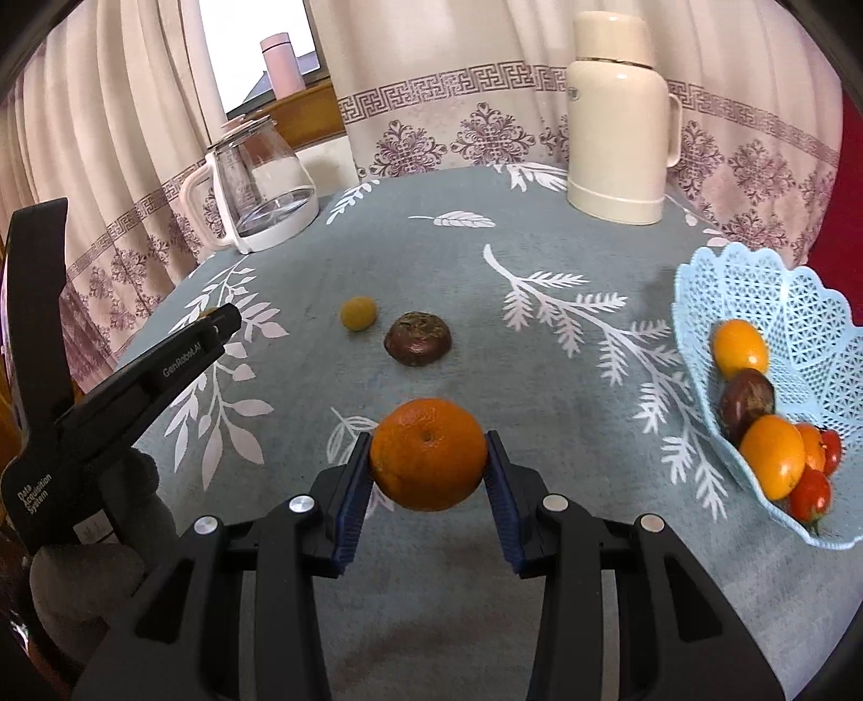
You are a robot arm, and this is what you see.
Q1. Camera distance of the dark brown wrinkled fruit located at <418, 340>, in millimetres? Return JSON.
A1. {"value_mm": 202}

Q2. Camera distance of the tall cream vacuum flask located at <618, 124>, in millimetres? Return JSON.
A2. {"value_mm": 230}

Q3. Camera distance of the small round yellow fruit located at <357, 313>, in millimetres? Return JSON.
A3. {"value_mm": 240}

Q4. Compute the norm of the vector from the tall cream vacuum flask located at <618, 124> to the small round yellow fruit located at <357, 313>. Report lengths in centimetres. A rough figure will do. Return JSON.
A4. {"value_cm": 31}

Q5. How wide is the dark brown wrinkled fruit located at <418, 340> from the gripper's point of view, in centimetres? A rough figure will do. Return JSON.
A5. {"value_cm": 4}

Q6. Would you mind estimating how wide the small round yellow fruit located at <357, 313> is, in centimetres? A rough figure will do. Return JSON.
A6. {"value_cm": 3}

